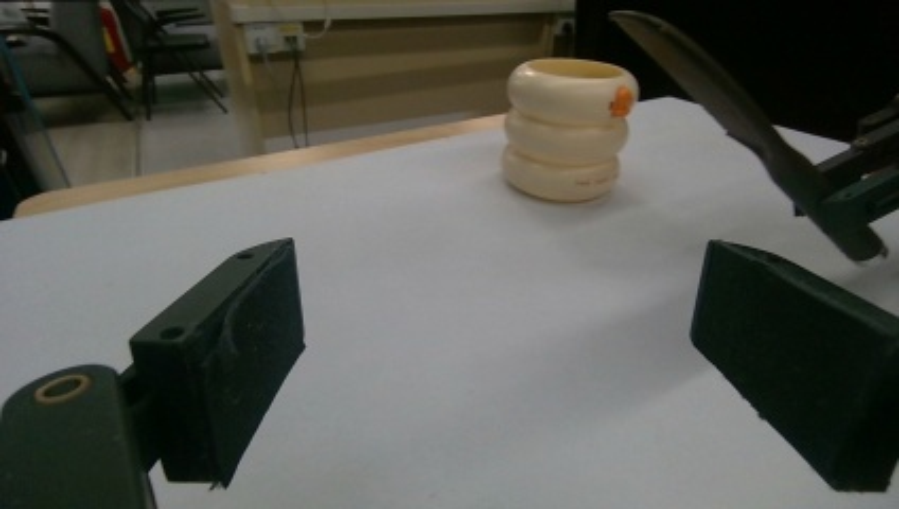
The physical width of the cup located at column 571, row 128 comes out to 0.10 meters.
